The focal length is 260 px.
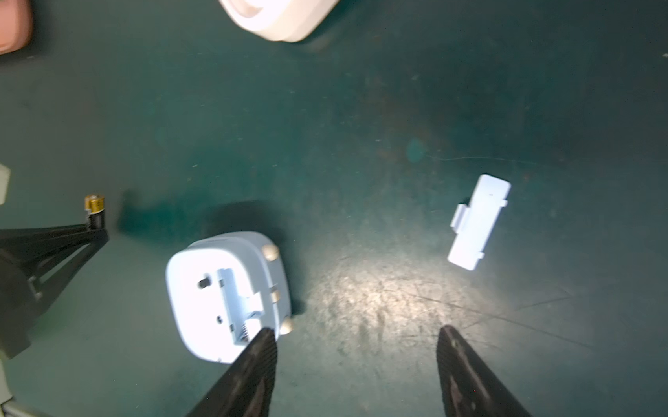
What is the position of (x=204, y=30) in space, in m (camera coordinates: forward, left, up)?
(0.225, 0.110, 0.142)

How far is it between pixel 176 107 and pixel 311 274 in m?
0.193

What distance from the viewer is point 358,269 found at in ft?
0.677

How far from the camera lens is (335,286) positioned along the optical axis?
0.217m

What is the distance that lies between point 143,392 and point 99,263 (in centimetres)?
16.3

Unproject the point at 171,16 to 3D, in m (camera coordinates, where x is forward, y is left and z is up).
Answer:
(0.237, 0.145, 0.160)

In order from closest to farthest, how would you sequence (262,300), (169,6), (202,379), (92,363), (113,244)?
(262,300) < (169,6) < (202,379) < (113,244) < (92,363)

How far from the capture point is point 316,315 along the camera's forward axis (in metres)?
0.230

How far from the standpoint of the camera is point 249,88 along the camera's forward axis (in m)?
0.217

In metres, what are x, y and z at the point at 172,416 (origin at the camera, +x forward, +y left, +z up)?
(0.345, 0.194, -0.235)

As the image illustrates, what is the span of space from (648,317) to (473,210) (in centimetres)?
10.6

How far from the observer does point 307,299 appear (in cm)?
23.1

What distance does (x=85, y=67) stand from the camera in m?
0.295

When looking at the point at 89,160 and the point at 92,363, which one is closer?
the point at 89,160

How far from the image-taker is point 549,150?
0.471 feet

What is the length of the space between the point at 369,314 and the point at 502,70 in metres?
0.180

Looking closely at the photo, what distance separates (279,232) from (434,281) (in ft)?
0.421

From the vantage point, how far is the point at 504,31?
0.142 metres

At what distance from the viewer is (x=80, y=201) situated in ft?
1.124

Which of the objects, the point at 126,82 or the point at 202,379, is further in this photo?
the point at 202,379

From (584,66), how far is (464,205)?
93 millimetres

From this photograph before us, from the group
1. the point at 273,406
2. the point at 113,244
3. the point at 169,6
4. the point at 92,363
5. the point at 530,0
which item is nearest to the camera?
the point at 530,0
